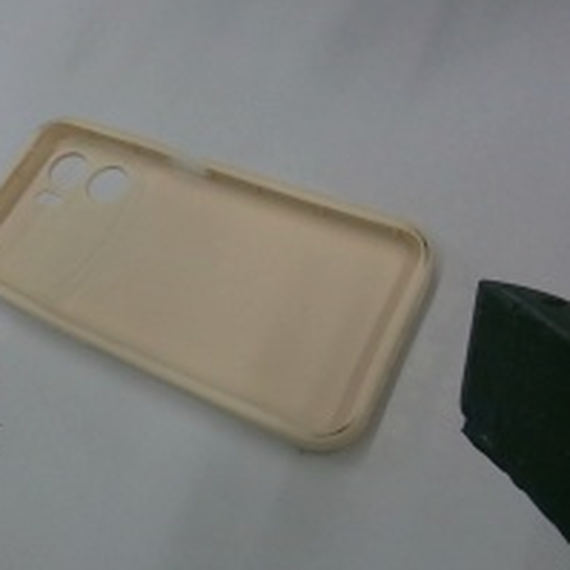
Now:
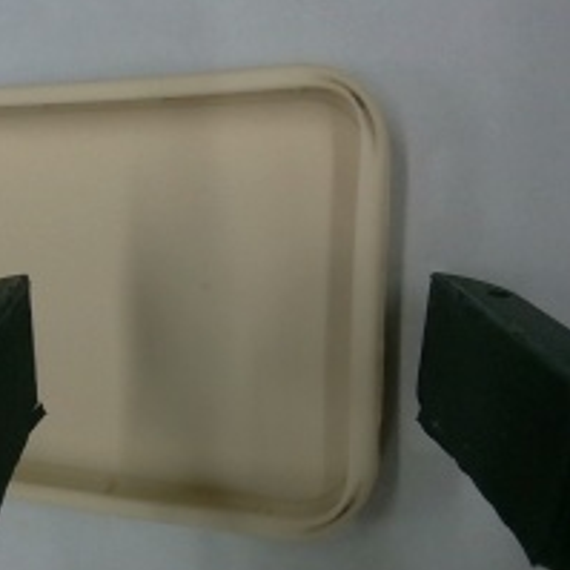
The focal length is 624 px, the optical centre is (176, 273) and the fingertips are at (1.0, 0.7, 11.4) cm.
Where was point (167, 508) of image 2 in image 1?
[224, 396]
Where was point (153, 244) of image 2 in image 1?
[283, 279]
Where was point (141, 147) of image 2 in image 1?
[299, 230]
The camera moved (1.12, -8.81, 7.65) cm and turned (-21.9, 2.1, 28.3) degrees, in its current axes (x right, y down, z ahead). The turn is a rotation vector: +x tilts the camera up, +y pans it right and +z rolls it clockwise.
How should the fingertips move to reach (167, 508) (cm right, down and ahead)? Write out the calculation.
Same point in image 1: (224, 396)
Lens distortion: small
With the camera's turn undone = (224, 396) rotated by (21.9, -2.1, -28.3) degrees = (196, 132)
Disparity in y = 132 − 508 = -376 px
Pixels from centre = 132 − 273 = -141 px
Depth = (focal length × move down − pixels from centre × move ahead) / disparity = (624 × (-8.81) − (-141) × 7.65) / (-376) = (-5497.44 − (-1078.65)) / (-376) = -4418.79 / (-376) = 11.8 cm
Right of the camera = (x − centre x) × depth / focal length = (167 − 176) × 11.8 / 624 = -0.2 cm
Down from the camera = (y − centre y) × depth / focal length = (508 − 273) × 11.8 / 624 = 4.4 cm
Offset = (right, down, depth) − fingertips = (-0.2, 4.4, 11.8) − (1.0, 0.7, 11.4) = (-1.2, 3.7, 0.4) cm
Would the fingertips close on that exact spot? no
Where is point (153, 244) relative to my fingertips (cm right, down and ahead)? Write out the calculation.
Same point in image 1: (283, 279)
Lens distortion: small
With the camera's turn undone = (283, 279) rotated by (21.9, -2.1, -28.3) degrees = (196, -12)
Disparity in y = -12 − 244 = -256 px
Pixels from centre = -12 − 273 = -285 px
Depth = (focal length × move down − pixels from centre × move ahead) / disparity = (624 × (-8.81) − (-285) × 7.65) / (-256) = (-5497.44 − (-2180.25)) / (-256) = -3317.19 / (-256) = 13.0 cm
Right of the camera = (x − centre x) × depth / focal length = (153 − 176) × 13.0 / 624 = -0.5 cm
Down from the camera = (y − centre y) × depth / focal length = (244 − 273) × 13.0 / 624 = -0.6 cm
Offset = (right, down, depth) − fingertips = (-0.5, -0.6, 13.0) − (1.0, 0.7, 11.4) = (-1.5, -1.3, 1.6) cm
Would the fingertips close on that exact spot? no
